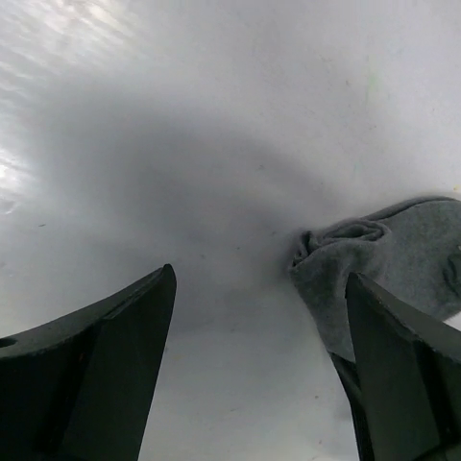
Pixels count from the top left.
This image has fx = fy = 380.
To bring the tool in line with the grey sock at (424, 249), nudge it right.
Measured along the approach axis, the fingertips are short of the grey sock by 53 mm.
